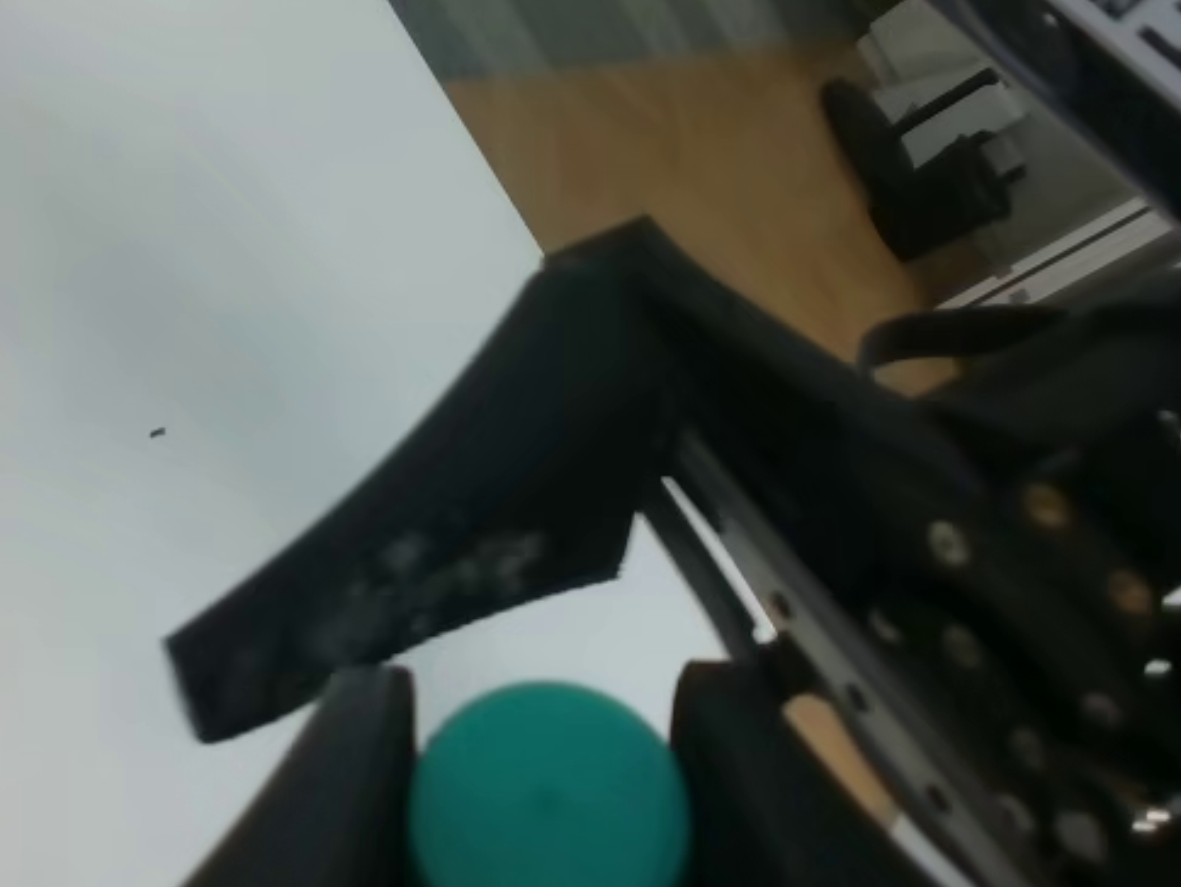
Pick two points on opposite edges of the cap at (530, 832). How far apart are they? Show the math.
Real size ≈ 2.0 cm
Edges: (409, 832), (691, 832)
Size in the image = 691 - 409 = 282 px
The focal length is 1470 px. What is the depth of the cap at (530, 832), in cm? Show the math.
Distance = focal length × real size / size in the image = 1470 × 2.0 / 282 = 10.4 cm
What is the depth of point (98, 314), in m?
0.491
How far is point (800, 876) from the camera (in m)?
0.087
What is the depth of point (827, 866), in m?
0.089
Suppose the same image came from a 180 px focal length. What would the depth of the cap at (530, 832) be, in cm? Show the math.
Distance = focal length × real size / size in the image = 180 × 2.0 / 282 = 1.3 cm
